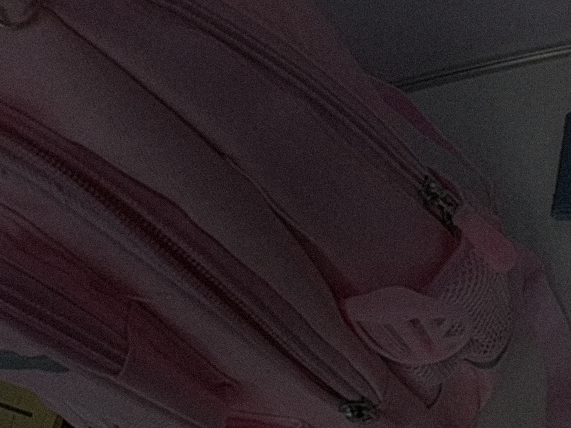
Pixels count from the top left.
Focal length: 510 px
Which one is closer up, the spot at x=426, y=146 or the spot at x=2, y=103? The closer one is the spot at x=2, y=103.
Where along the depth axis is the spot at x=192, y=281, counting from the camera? Depth: 0.126 m.
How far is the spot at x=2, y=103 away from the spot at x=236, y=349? About 0.095 m, straight-line.
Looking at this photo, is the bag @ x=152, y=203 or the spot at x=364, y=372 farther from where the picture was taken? Looks like the spot at x=364, y=372.
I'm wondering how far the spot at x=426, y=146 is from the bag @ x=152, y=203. It's about 0.136 m.
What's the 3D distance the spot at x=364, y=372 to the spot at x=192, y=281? Around 0.071 m, point to point.
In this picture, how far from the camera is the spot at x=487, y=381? The spot at x=487, y=381 sits about 0.265 m away.
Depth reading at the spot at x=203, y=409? That's 0.161 m.
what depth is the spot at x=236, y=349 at The camera is 0.148 m from the spot at x=236, y=349.
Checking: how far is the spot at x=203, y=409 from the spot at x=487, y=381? Around 0.180 m.
